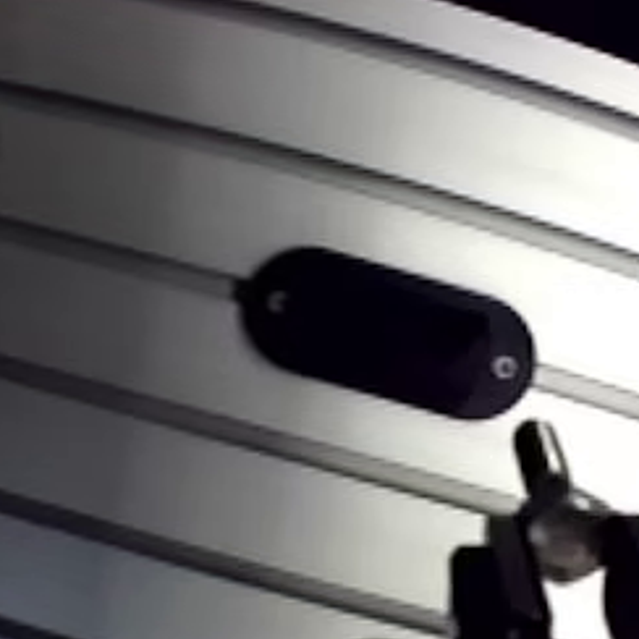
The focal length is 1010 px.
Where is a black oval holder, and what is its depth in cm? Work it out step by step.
Pixel: (386, 331)
Opposite edges: (367, 393), (402, 269)
Size in the image = √((402 - 367)² + (393 - 269)²) = 129 px
Actual size ≈ 4.5 cm
Depth = focal length · actual size / size in the image = 1010 · 4.5 / 129 = 35.2 cm
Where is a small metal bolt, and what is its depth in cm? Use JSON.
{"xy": [548, 488], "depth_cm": 18.6}
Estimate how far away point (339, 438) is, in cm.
36.2
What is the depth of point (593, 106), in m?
0.350
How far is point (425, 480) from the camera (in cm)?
37.3
